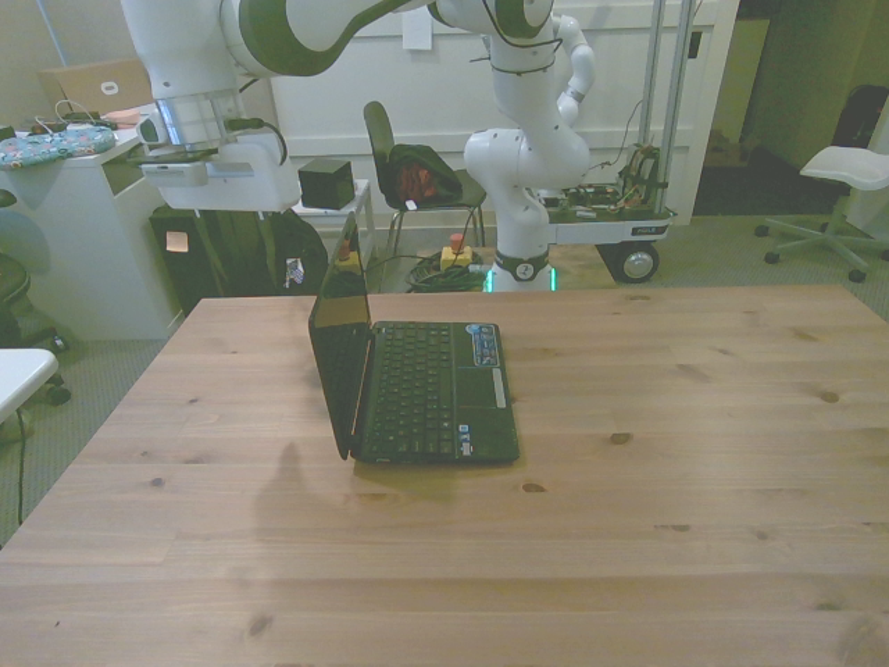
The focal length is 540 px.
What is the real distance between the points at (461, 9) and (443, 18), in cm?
5.8
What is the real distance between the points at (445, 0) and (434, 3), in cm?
2.7
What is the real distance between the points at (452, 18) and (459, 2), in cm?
3.9
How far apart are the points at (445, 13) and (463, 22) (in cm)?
3.6
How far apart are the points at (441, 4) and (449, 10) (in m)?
0.02
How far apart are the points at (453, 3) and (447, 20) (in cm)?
4.2
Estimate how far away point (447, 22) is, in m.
0.86
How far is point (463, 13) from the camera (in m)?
0.81
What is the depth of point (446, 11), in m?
0.83
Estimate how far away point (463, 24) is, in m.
0.83
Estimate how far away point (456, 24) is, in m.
0.85
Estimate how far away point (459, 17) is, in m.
0.82
